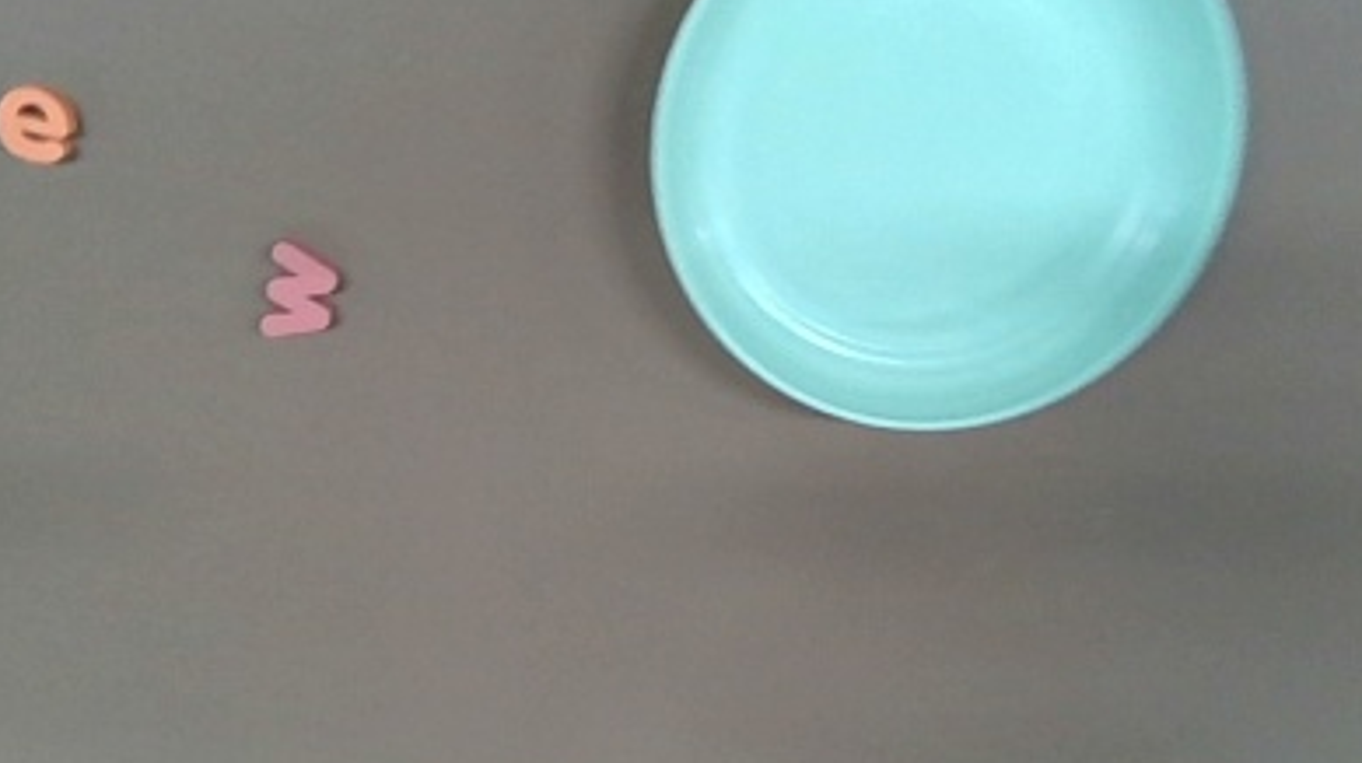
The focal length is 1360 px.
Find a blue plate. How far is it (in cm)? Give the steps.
Location: (954, 89)
Endpoints: (656, 134), (1241, 134)
Apparent span = 1241 − 656 = 585 px
Real span ≈ 19.7 cm
Depth = focal length × real span / apparent span = 1360 × 19.7 / 585 = 45.8 cm
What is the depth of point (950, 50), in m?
0.462
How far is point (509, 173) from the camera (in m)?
0.480
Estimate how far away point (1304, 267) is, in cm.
49.4
